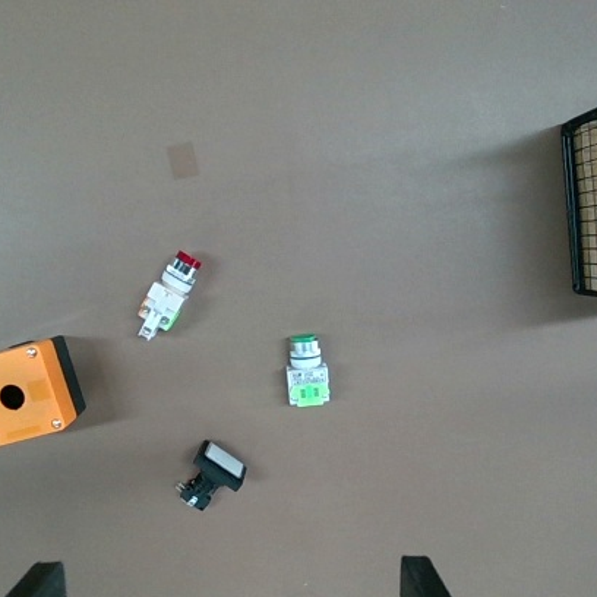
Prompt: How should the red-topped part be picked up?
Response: Gently, by its body

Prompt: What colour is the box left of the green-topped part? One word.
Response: Orange

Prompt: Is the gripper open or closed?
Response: Open

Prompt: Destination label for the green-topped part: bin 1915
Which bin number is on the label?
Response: Bin 1915

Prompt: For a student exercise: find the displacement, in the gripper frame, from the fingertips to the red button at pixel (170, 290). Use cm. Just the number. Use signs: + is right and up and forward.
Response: (-8, +9, +34)

